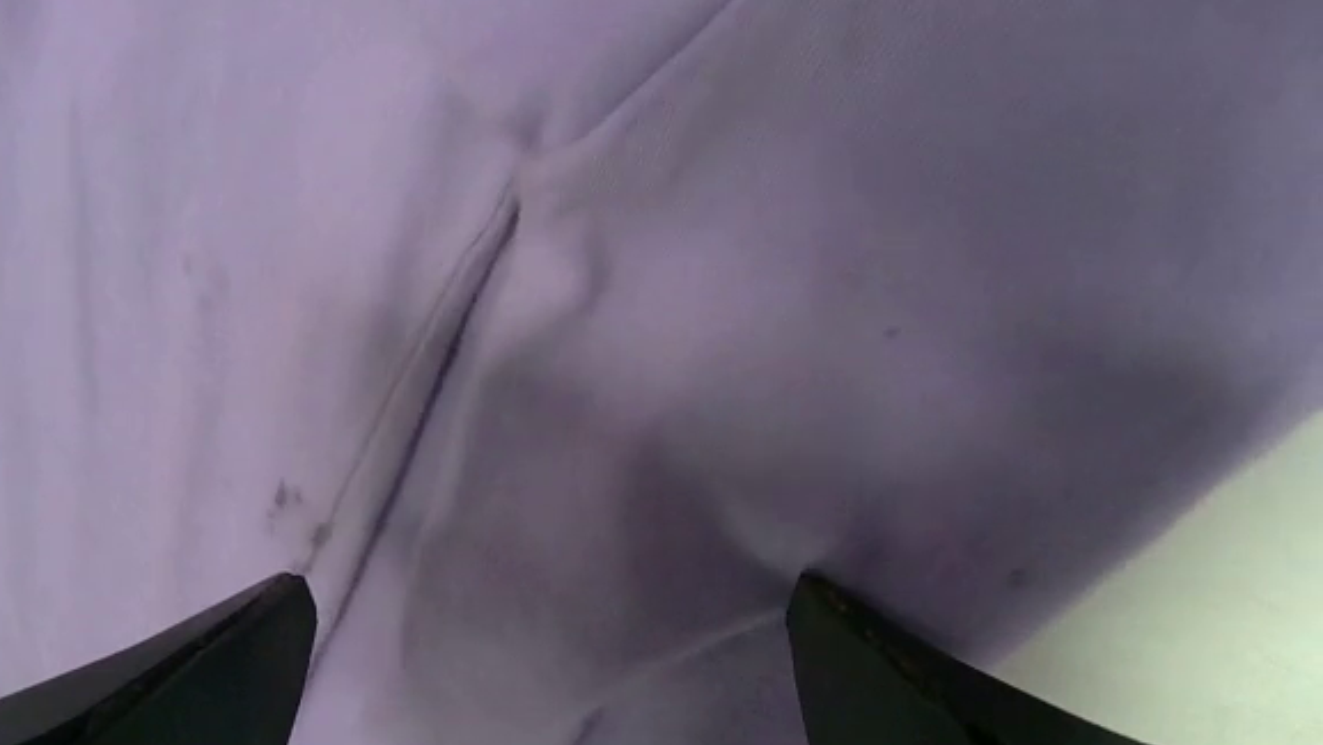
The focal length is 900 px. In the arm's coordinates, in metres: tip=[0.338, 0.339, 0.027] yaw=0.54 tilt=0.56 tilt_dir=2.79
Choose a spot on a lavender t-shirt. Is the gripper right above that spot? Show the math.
Lavender t-shirt: at (613, 212)
Spot straight below the gripper: (571, 575)
Error right in the image ≈ 0.006 m
Error up in the image ≈ 0.061 m
Image right, in the arm's axes = (cos(yaw), sin(yaw)) = (cos(0.54), sin(0.54)) = (0.858, 0.514)
Image up, in the arm's axes = (-sin(yaw), cos(yaw)) = (-0.514, 0.858)
Move = error right × image right + error up × image up = 0.006 × (0.858, 0.514) + 0.061 × (-0.514, 0.858) = (-0.026, 0.055) m
Goal = tip + move = (0.338, 0.339) + (-0.026, 0.055) = (0.312, 0.394) m
Distance to move = √((-0.026)² + 0.055²) = 0.061 m
Lined up (within 0.02 m)? 0.061 ≥ 0.02, so no
